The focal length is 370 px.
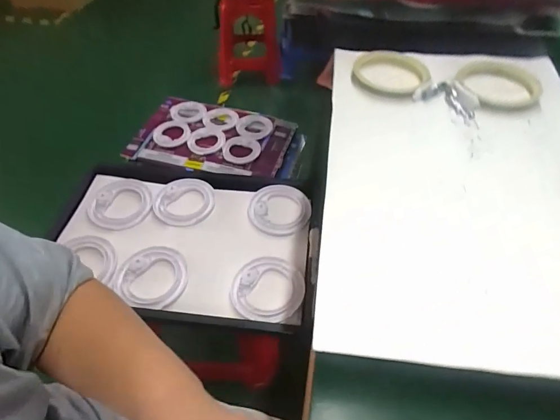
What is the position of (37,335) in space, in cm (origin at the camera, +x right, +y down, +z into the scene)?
(-20.8, 10.7, 31.2)

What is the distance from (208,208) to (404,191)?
18.22 inches

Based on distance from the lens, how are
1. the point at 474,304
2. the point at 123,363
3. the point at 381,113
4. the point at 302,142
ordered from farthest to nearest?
the point at 302,142
the point at 381,113
the point at 474,304
the point at 123,363

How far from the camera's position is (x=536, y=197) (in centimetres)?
43.2

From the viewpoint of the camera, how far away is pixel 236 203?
0.823 m

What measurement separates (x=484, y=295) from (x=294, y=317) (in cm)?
34.7

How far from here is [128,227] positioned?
770 mm

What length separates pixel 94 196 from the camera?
0.788 metres

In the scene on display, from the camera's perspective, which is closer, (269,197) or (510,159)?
(510,159)

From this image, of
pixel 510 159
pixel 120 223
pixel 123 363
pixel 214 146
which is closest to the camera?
pixel 123 363

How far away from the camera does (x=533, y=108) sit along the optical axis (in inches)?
21.30

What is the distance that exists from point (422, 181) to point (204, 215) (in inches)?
18.90

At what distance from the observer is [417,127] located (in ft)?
1.746

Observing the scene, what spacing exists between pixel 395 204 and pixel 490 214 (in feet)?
0.342

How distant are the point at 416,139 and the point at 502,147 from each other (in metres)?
0.114

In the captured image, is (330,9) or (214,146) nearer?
(330,9)

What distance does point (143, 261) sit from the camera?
27.57 inches

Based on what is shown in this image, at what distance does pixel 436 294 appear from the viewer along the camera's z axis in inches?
13.90

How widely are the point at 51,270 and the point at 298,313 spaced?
404 millimetres

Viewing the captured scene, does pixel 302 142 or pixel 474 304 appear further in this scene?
pixel 302 142

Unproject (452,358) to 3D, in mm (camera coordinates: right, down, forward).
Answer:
(143, 123, 301)

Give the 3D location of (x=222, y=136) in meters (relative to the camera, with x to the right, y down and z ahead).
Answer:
(-0.206, -0.262, 1.300)

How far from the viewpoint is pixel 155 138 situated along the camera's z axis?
4.237 feet
